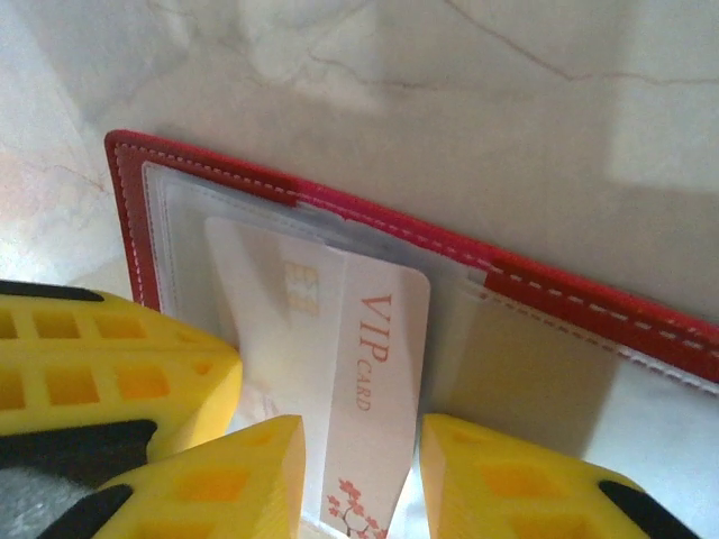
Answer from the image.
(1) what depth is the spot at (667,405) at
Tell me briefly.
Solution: That's 2.6 inches.
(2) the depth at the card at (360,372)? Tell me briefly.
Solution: 3.7 inches, roughly.
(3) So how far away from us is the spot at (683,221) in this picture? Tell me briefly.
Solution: Around 2.3 inches.
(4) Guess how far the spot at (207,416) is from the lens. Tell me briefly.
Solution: Approximately 3.5 inches.
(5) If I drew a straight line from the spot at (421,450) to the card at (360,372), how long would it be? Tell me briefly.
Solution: ~0.8 inches
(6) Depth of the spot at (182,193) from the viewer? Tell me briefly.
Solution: Maybe 4.1 inches.
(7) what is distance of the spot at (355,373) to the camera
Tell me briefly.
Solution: It's about 3.7 inches away.
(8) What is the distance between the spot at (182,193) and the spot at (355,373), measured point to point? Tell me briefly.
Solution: Close to 2.3 inches.
